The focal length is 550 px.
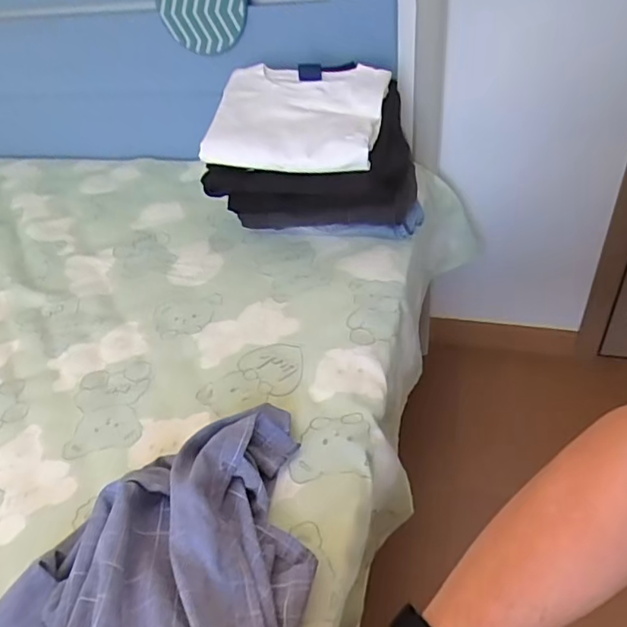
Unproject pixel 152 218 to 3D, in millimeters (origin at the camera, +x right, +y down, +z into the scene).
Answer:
(-307, -181, 1044)

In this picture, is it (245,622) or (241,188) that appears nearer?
(245,622)

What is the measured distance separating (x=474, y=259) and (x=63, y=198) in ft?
2.890

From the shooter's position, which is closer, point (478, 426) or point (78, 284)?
point (78, 284)

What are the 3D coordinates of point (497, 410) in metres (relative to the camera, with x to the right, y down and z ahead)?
(0.543, 0.285, 1.621)

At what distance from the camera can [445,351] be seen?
149.8 centimetres

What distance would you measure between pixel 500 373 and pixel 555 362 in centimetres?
14.4

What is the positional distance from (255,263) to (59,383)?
0.337m

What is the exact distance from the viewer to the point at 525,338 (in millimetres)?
1446

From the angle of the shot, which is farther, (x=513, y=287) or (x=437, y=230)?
(x=513, y=287)

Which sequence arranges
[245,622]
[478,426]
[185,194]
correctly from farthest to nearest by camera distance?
[478,426] > [185,194] > [245,622]

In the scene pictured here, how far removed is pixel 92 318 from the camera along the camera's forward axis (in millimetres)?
842

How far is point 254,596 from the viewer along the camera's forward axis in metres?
0.460

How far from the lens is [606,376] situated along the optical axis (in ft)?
4.882

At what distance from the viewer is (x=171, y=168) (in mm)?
1232

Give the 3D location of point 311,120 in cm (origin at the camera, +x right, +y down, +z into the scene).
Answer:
(-0.3, -31.3, 89.2)

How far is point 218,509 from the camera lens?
1.735ft

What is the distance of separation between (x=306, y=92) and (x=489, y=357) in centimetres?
92.1

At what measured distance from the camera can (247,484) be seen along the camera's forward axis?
0.543m

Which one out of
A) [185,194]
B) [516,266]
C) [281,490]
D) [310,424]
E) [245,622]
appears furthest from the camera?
[516,266]

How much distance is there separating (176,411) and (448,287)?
778 millimetres

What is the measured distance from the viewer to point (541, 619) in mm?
344

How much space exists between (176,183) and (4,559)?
81.5 centimetres
